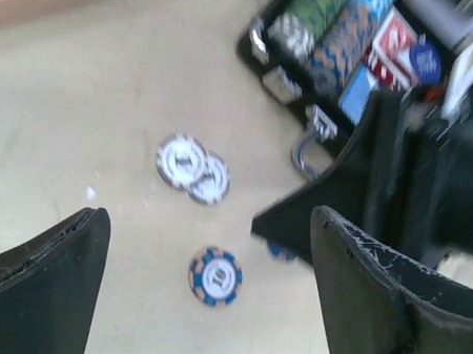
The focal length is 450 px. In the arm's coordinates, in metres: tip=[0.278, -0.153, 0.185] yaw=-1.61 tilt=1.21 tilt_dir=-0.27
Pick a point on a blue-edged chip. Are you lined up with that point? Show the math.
Blue-edged chip: at (213, 270)
Going straight down, the gripper lands at: (78, 250)
Gap right in the picture: about 0.096 m
Gap up in the picture: about -0.010 m
Picture right, in the arm's axes = (cos(yaw), sin(yaw)) = (cos(-1.61), sin(-1.61)) = (-0.039, -0.999)
Picture up, in the arm's axes = (-sin(yaw), cos(yaw)) = (0.999, -0.039)
Move = gap right * picture right + gap up * picture up = 0.096 * (-0.039, -0.999) + (-0.010) * (0.999, -0.039) = (-0.014, -0.096) m
Target = tip + move = (0.278, -0.153) + (-0.014, -0.096) = (0.264, -0.249) m
Length of the move = sqrt((-0.014)^2 + (-0.096)^2) = 0.097 m
Lined up (within 0.02 m)? 0.097 >= 0.02, so no
